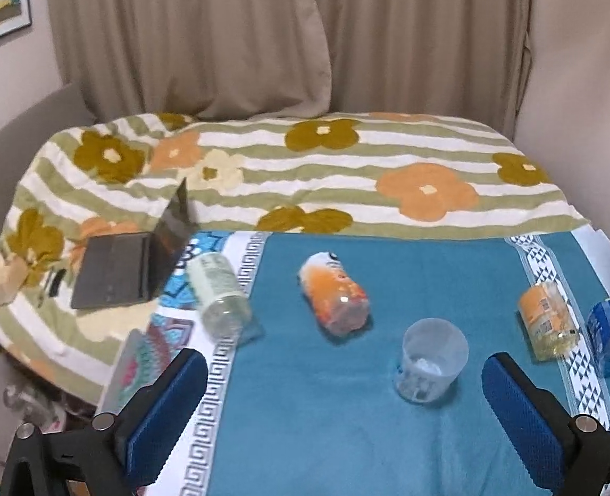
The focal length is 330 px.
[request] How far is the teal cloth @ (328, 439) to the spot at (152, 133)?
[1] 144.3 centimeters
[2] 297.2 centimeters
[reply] 1
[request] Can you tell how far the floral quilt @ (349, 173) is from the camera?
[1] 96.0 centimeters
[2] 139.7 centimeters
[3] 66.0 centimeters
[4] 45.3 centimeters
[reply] 1
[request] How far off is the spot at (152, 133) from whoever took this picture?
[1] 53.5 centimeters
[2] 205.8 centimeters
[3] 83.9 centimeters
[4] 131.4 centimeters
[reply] 4
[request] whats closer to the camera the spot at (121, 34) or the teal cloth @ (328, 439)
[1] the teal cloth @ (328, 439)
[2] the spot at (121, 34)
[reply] 1
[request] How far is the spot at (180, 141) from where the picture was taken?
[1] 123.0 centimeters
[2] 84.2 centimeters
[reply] 1
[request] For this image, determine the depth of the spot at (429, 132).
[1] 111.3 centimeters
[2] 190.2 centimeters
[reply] 1
